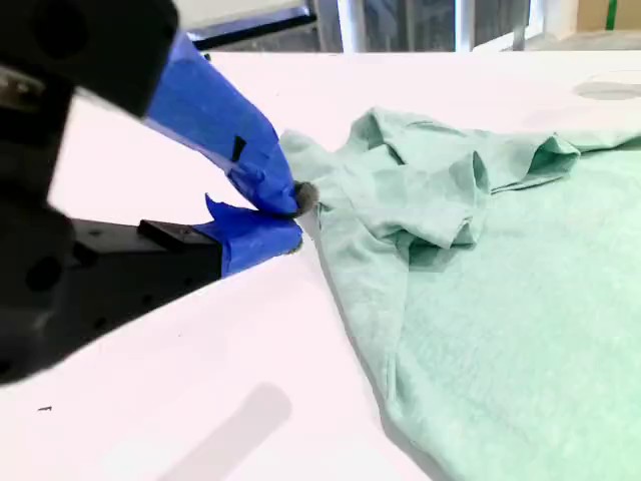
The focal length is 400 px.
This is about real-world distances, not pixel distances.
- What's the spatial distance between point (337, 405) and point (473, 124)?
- 21.3cm
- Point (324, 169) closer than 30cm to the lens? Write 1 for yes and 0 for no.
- 1
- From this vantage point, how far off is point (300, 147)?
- 21.2cm
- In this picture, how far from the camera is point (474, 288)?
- 14.2cm
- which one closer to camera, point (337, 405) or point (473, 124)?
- point (337, 405)
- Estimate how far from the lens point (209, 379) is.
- 14.4cm
